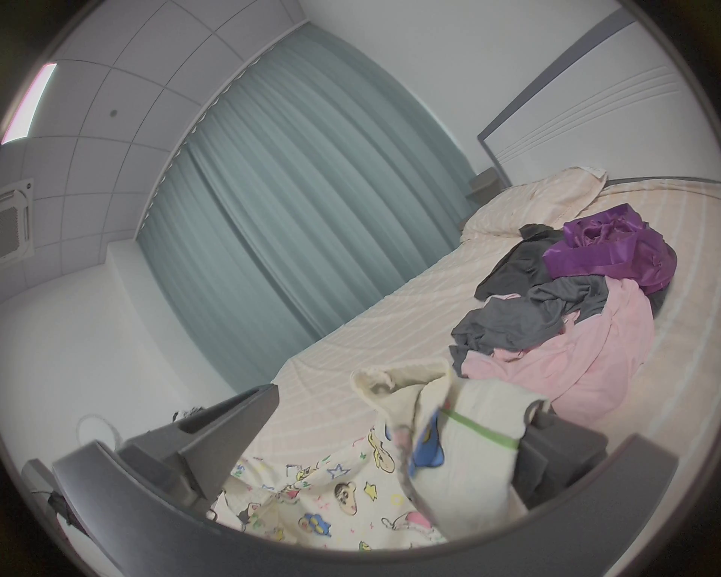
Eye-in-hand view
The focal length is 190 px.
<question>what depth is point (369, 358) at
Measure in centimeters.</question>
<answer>65.2</answer>
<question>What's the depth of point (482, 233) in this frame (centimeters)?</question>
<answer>84.0</answer>
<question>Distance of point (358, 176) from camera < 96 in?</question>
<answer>Yes</answer>
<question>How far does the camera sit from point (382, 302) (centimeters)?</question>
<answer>112.6</answer>
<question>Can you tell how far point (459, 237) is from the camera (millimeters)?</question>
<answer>1364</answer>
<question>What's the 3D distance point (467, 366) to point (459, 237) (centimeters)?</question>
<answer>132.0</answer>
